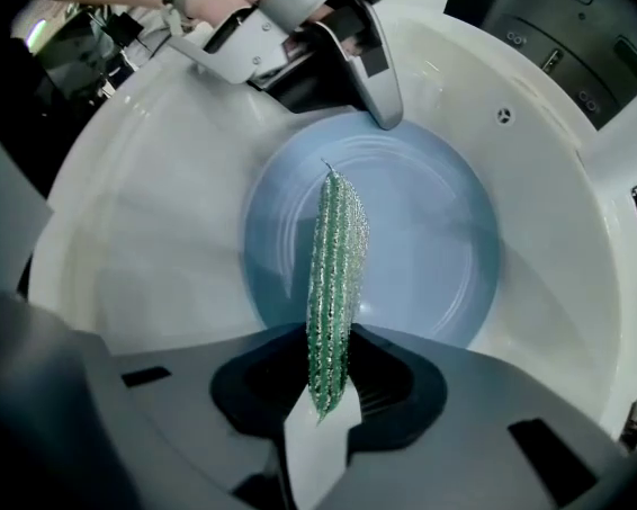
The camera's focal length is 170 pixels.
Point to a green scrubber. Not visible? Then just say none. Answer: <334, 255>
How far back from the lens is the surface at <359, 159>? (Unit: inches) Reply in plain English. Answer: Depth: 5.8 inches.
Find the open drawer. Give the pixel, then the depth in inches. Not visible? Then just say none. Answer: none
